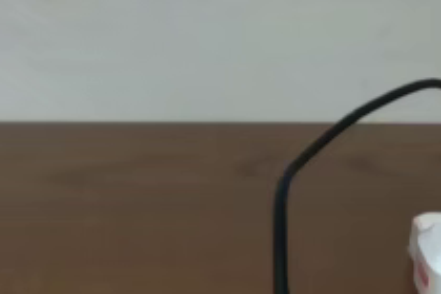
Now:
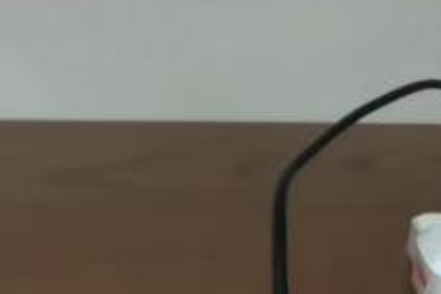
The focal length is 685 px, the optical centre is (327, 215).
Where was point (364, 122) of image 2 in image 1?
[364, 122]
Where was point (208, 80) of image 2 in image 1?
[209, 81]
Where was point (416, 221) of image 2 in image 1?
[418, 221]
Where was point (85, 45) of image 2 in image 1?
[85, 46]
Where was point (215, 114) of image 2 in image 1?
[215, 115]
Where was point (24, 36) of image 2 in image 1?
[24, 38]
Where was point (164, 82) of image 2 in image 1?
[165, 83]
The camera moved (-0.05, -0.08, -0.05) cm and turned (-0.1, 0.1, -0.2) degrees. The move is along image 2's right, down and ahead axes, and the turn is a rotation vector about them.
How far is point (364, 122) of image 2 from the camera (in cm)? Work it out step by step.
In image 1: (364, 122)
Lens distortion: small
With the camera's turn undone = (364, 122) rotated by (0.1, -0.1, 0.2) degrees = (363, 121)
Shift in x = 363 − 364 = -1 px, too small to triangulate
Depth by eye ≈ 63.8 cm
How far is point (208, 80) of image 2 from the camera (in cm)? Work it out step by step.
In image 1: (209, 81)
Lens distortion: small
With the camera's turn undone = (209, 81) rotated by (0.1, -0.1, 0.2) degrees = (208, 79)
Shift in y = 79 − 80 = -1 px, too small to triangulate
Depth by eye ≈ 60.0 cm
